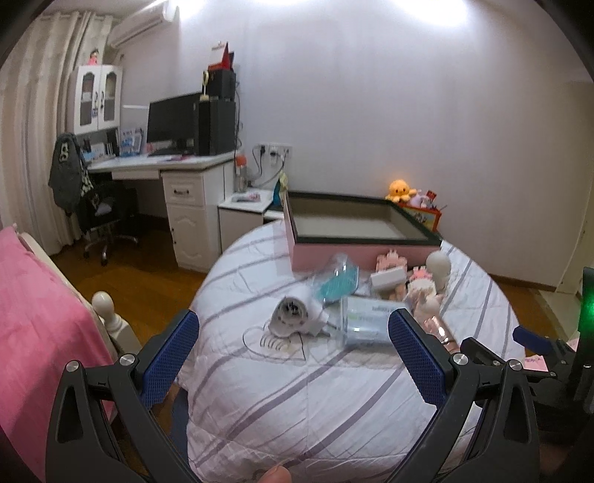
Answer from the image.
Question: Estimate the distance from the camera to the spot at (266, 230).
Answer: ~47 centimeters.

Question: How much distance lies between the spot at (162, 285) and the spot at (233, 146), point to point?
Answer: ~106 centimeters.

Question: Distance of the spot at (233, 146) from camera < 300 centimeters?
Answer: Yes.

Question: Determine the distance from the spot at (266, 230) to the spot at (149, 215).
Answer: ~210 centimeters.

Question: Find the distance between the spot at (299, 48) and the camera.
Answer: ~113 centimeters.

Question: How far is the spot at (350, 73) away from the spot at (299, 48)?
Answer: ~40 centimeters.

